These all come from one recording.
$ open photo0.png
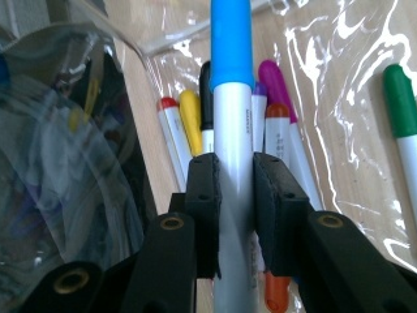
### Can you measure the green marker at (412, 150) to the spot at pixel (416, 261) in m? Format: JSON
{"estimate_m": 0.077}

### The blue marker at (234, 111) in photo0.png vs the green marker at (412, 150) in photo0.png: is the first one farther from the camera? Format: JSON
{"estimate": false}

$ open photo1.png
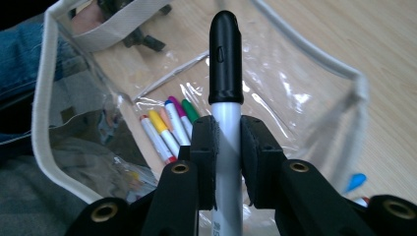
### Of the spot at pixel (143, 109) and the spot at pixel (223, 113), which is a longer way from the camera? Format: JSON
{"estimate": "spot at pixel (143, 109)"}

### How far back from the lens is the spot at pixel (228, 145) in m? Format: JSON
{"estimate_m": 0.100}

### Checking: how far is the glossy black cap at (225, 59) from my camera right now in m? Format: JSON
{"estimate_m": 0.111}

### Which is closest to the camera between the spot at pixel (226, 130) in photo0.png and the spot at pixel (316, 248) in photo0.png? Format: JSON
{"estimate": "spot at pixel (316, 248) in photo0.png"}

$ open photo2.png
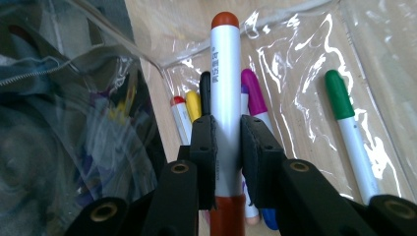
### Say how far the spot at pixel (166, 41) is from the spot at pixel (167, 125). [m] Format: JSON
{"estimate_m": 0.093}

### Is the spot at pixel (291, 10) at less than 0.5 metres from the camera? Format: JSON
{"estimate": true}

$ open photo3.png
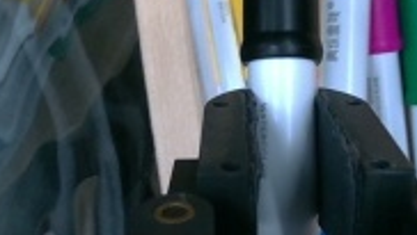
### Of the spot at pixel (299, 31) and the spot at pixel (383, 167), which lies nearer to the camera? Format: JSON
{"estimate": "spot at pixel (383, 167)"}

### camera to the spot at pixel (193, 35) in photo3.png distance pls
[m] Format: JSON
{"estimate_m": 0.181}

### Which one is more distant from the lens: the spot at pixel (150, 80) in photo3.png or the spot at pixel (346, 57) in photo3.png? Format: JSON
{"estimate": "spot at pixel (150, 80) in photo3.png"}

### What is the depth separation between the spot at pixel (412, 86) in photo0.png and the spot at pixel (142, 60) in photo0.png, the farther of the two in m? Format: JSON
{"estimate_m": 0.036}

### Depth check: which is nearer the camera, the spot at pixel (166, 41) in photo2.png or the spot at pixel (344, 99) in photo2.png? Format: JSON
{"estimate": "spot at pixel (344, 99) in photo2.png"}

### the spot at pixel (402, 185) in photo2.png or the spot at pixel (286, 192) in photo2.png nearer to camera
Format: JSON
{"estimate": "spot at pixel (286, 192) in photo2.png"}

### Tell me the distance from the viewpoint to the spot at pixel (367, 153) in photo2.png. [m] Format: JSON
{"estimate_m": 0.202}

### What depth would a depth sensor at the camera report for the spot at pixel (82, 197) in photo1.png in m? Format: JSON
{"estimate_m": 0.131}

